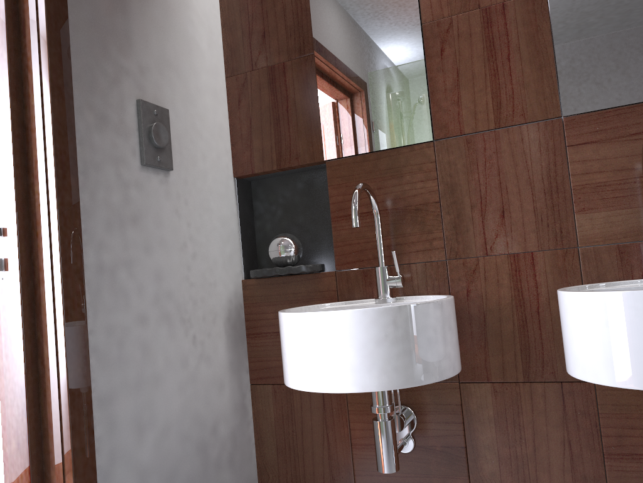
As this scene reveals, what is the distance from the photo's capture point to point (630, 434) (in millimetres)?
1278

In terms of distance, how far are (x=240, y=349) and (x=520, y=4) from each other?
1.21 meters

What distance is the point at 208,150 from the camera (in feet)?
5.32

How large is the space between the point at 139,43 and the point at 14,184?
50cm

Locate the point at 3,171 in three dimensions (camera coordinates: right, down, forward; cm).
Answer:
(-65, -14, 113)

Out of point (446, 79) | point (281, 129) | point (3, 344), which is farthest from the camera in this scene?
point (281, 129)

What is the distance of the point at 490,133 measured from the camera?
1.42m

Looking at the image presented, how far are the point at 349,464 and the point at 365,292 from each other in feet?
1.58

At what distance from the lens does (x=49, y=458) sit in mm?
1101

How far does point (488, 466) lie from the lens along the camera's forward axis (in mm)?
1403

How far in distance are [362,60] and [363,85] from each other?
2.9 inches

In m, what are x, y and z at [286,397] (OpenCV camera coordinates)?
(-0.10, 0.46, 1.64)

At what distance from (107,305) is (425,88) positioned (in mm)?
962

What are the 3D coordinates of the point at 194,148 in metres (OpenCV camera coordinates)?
(-0.36, -0.26, 1.56)

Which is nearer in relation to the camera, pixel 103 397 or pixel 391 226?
pixel 103 397

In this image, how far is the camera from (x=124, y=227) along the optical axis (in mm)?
1279

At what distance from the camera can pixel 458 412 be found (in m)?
1.43

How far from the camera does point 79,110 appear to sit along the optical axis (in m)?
1.20

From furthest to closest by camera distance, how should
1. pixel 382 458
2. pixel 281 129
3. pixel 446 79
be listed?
pixel 281 129 > pixel 446 79 > pixel 382 458

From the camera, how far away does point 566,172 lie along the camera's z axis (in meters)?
1.35

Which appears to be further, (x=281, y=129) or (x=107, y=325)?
(x=281, y=129)

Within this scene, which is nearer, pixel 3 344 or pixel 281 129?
pixel 3 344

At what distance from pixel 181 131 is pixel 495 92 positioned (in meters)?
0.83
